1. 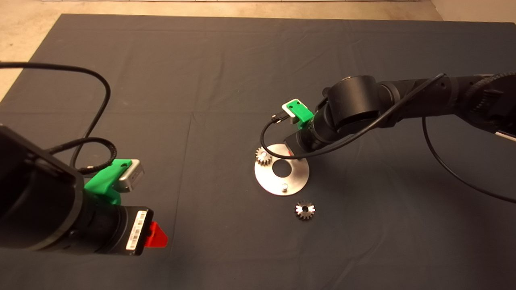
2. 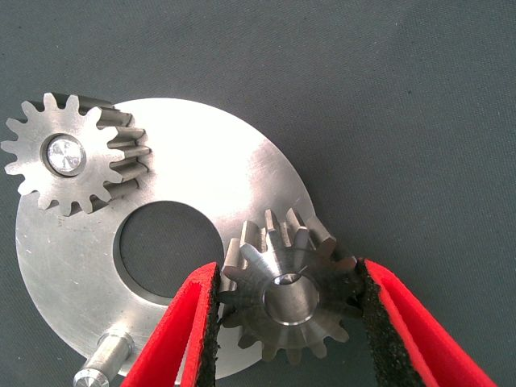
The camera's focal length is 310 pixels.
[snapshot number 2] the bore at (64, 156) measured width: 0.5 inches
